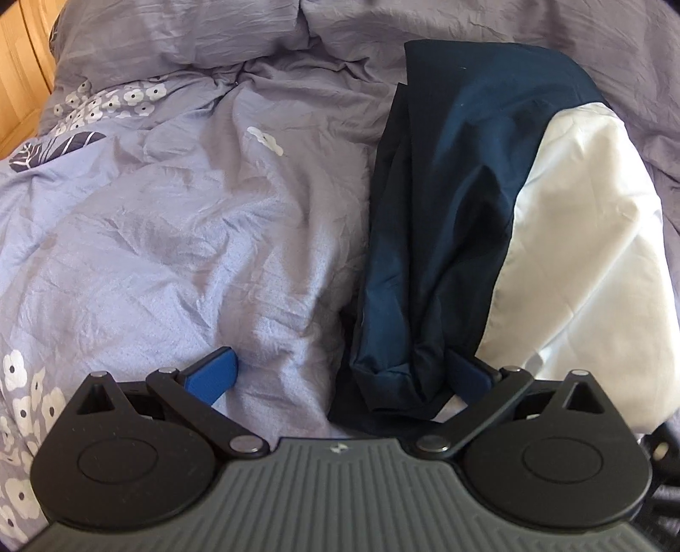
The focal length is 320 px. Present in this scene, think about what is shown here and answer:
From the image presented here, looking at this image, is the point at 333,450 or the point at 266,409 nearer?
the point at 333,450

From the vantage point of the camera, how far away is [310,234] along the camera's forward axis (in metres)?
0.176

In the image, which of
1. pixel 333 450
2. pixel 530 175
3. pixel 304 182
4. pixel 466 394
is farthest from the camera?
pixel 304 182

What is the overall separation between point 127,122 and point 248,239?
25.5 cm

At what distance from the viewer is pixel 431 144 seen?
149 mm

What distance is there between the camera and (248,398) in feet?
0.427

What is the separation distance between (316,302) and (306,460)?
10.0 centimetres

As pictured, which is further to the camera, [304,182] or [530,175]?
[304,182]

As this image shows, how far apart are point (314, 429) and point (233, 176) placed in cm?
17.2

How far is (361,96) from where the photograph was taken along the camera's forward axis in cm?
26.0

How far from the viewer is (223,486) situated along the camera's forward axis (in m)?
0.048

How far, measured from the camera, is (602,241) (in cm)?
12.4

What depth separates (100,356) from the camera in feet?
0.355

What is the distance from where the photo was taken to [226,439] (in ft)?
0.206

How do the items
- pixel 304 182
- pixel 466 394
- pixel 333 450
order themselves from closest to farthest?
pixel 333 450 < pixel 466 394 < pixel 304 182

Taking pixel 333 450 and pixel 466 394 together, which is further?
pixel 466 394

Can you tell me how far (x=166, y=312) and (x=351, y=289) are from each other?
0.093 meters

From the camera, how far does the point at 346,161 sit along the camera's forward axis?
0.217 metres

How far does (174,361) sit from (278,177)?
5.27 inches

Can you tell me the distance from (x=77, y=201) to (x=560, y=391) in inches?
13.32

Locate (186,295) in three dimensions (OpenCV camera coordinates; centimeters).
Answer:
(-7.8, 0.6, 14.5)

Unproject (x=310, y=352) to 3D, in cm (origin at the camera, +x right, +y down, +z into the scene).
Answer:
(-1.5, 3.1, 14.1)

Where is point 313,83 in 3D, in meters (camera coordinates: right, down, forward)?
(-0.030, -0.197, 0.268)
